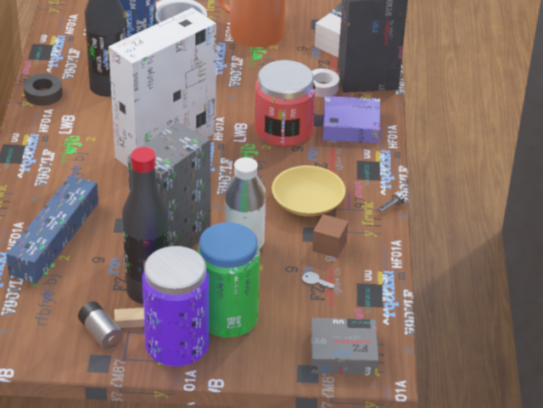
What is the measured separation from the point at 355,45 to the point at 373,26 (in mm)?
42

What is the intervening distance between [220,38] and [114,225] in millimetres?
491

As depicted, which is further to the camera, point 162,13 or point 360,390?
point 162,13

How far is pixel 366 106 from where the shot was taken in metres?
2.251

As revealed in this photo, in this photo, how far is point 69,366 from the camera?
1.862 metres

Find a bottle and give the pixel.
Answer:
[142,221]

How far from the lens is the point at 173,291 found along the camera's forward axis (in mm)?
1780

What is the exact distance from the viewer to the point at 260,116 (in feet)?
7.200

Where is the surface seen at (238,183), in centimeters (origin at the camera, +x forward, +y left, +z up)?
(194.8, 4.3, 2.8)

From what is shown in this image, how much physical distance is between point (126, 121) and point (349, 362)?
0.513 meters

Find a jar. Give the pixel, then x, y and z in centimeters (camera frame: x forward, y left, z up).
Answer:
(176, 306), at (179.1, 11.7, -12.5)

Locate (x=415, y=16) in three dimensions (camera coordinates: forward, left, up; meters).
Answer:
(3.849, -0.377, 0.491)

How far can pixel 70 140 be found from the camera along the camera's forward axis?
7.261 feet

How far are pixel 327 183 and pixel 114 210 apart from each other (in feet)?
1.019

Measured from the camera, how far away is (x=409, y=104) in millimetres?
3556

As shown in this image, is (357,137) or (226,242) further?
(357,137)

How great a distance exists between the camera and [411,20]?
3.833 meters

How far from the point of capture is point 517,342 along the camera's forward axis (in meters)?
2.922

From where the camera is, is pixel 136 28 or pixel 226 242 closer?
pixel 226 242
